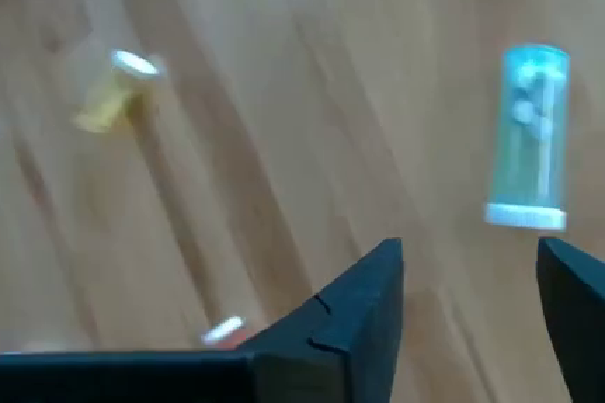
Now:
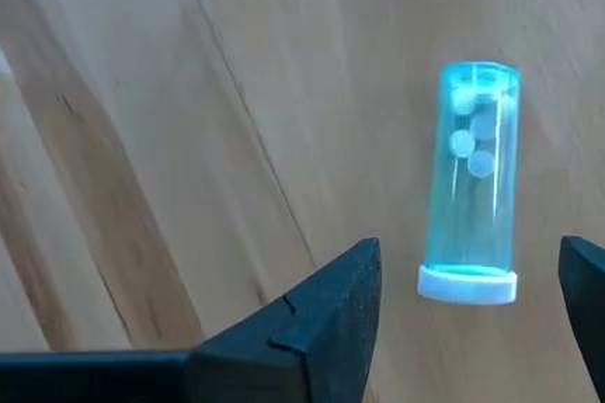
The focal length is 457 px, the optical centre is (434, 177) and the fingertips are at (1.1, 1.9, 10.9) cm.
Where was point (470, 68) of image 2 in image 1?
[528, 52]
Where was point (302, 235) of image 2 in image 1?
[402, 184]
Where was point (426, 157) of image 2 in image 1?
[494, 121]
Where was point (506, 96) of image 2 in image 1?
[558, 72]
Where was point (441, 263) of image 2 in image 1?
[503, 202]
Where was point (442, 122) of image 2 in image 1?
[505, 95]
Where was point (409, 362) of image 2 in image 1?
[482, 276]
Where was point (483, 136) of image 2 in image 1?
[539, 105]
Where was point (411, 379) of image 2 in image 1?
[484, 290]
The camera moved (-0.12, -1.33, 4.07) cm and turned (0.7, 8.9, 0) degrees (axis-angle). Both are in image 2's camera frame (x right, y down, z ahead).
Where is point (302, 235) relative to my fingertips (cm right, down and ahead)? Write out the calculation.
Same point in image 1: (402, 184)
Lens distortion: small
Corrected for the turn = (402, 184) rotated by (-0.7, -8.9, 0) degrees = (329, 190)
Shift in y = 190 - 235 = -45 px
Pixels from centre = 190 - 177 = 13 px
Depth = (focal length * move down - pixels from centre * move ahead) / shift = (457 * (-1.33) - 13 * 4.07) / (-45) = (-607.81 - 52.91) / (-45) = -660.72 / (-45) = 14.7 cm
Right of the camera = (x - centre x) * depth / focal length = (302 - 434) * 14.7 / 457 = -4.2 cm
Down from the camera = (y - centre y) * depth / focal length = (235 - 177) * 14.7 / 457 = 1.9 cm
From the fingertips = (right, down, depth) - fingertips = (-4.2, 1.9, 14.7) - (1.1, 1.9, 10.9) = (-5.3, 0.0, 3.8) cm
Between the fingers? no
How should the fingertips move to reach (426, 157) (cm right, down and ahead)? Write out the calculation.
Same point in image 1: (494, 121)
Lens distortion: small
Corrected for the turn = (494, 121) rotated by (-0.7, -8.9, 0) degrees = (423, 127)
Shift in y = 127 - 157 = -30 px
Pixels from centre = 127 - 177 = -50 px
Depth = (focal length * move down - pixels from centre * move ahead) / shift = (457 * (-1.33) - (-50) * 4.07) / (-30) = (-607.81 - (-203.5)) / (-30) = -404.31 / (-30) = 13.5 cm
Right of the camera = (x - centre x) * depth / focal length = (426 - 434) * 13.5 / 457 = -0.2 cm
Down from the camera = (y - centre y) * depth / focal length = (157 - 177) * 13.5 / 457 = -0.6 cm
From the fingertips = (right, down, depth) - fingertips = (-0.2, -0.6, 13.5) - (1.1, 1.9, 10.9) = (-1.3, -2.5, 2.6) cm
Between the fingers? no
